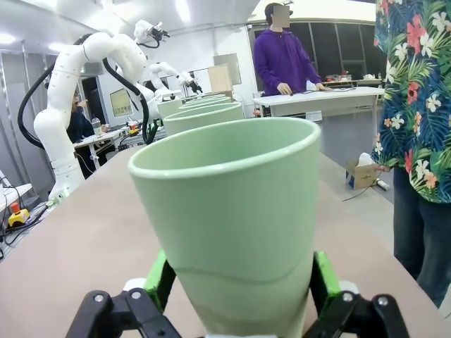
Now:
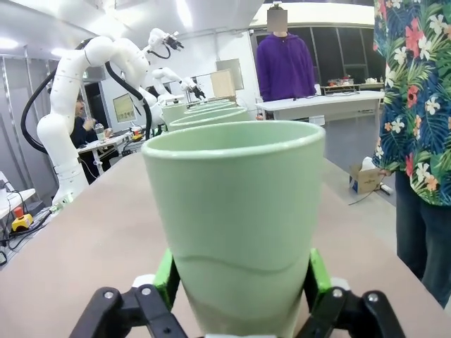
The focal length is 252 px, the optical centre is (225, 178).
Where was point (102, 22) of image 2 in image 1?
[100, 16]
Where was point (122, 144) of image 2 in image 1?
[118, 139]
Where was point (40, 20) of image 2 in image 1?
[37, 15]
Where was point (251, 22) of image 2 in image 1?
[250, 18]
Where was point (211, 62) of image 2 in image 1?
[208, 56]
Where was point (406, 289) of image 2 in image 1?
[408, 287]
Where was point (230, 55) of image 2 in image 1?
[227, 50]
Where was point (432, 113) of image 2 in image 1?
[433, 110]
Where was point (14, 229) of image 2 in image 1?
[10, 224]
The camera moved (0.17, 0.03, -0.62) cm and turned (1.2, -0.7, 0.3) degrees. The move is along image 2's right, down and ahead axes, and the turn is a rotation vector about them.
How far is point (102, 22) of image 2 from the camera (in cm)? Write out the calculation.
Match in image 1: (100, 16)
Lens distortion: too large to triangulate
Depth by eye ≈ 321.0 cm
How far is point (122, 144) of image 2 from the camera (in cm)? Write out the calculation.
Match in image 1: (118, 139)
Lens distortion: too large to triangulate
Depth by eye ≈ 250.6 cm
